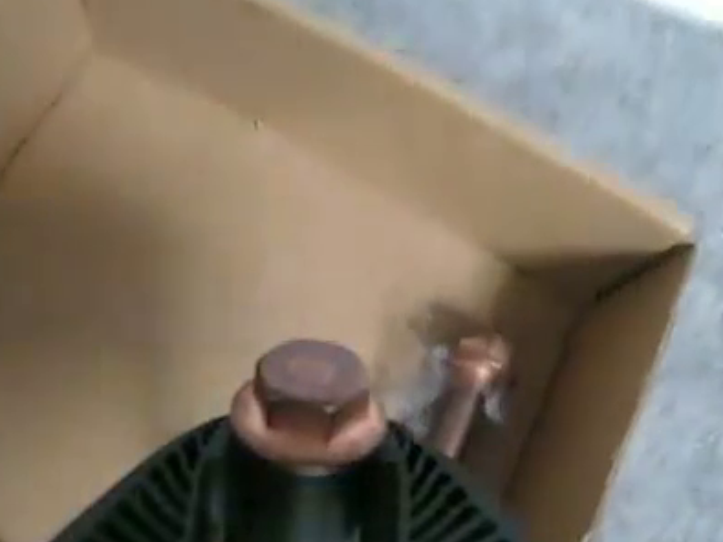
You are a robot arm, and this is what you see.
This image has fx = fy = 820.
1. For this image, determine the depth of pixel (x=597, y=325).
7.7 in
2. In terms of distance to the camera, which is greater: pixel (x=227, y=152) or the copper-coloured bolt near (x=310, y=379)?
pixel (x=227, y=152)
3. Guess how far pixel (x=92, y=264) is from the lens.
7.8 in
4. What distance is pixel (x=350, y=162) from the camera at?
8.2 in
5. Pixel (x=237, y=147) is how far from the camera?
8.5 in
